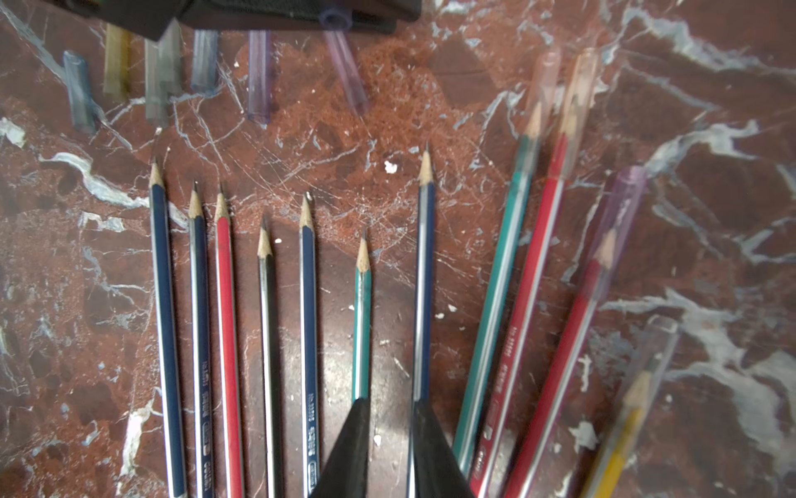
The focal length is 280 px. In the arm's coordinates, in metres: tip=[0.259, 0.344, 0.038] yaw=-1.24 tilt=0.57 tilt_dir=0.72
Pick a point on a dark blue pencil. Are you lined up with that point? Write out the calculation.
Dark blue pencil: at (311, 433)
Going straight down, the gripper lands at: (406, 380)
Offset right in the image ≈ -0.042 m
Offset up in the image ≈ -0.024 m
Image right, in the arm's axes = (cos(yaw), sin(yaw)) = (cos(-1.24), sin(-1.24)) = (0.325, -0.946)
Image up, in the arm's axes = (-sin(yaw), cos(yaw)) = (0.946, 0.325)
Move = offset right × image right + offset up × image up = -0.042 × (0.325, -0.946) + (-0.024) × (0.946, 0.325) = (-0.036, 0.032) m
Target = tip + move = (0.259, 0.344) + (-0.036, 0.032) = (0.223, 0.376) m
Distance to move = √((-0.036)² + 0.032²) = 0.048 m
Lined up (within 0.02 m)? 0.048 ≥ 0.02, so no
